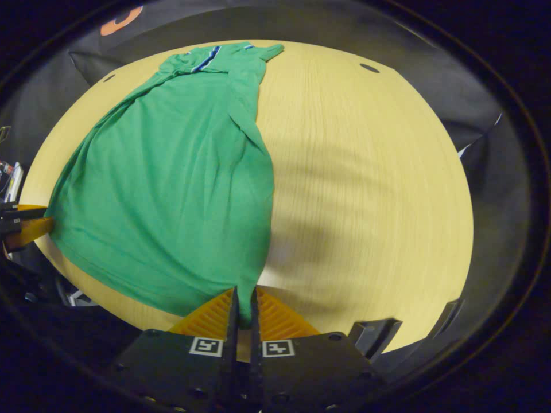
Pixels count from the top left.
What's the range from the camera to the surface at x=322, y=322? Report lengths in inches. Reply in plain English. Its depth is about 4.9 inches.
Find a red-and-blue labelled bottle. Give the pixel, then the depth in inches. No red-and-blue labelled bottle in view, so I can't say.
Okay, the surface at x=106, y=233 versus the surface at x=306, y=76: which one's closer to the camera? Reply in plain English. The surface at x=106, y=233 is closer.
